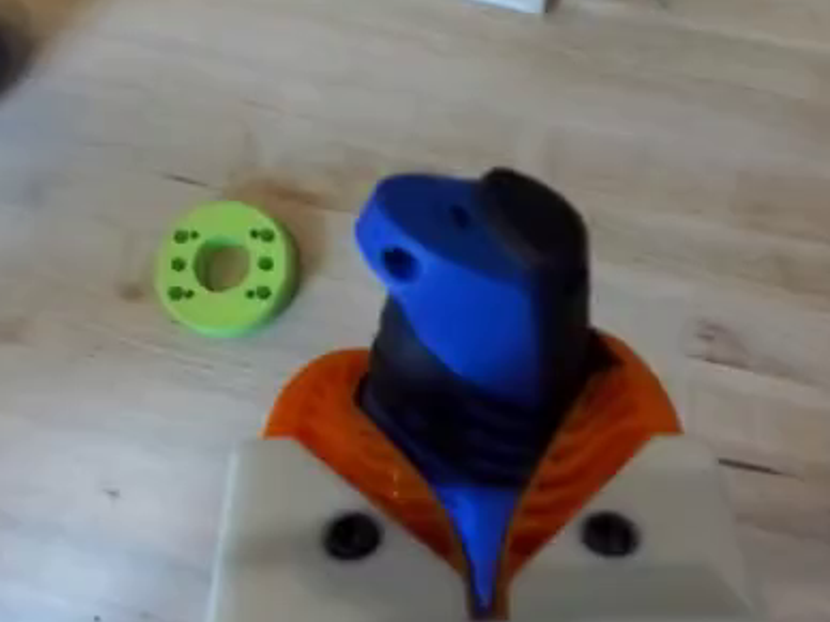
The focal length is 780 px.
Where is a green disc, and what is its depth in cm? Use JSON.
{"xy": [227, 227], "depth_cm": 52.8}
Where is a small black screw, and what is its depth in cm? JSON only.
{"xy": [356, 531], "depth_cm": 13.9}
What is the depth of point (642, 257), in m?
0.538
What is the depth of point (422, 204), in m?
0.164
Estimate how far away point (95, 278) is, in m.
0.546
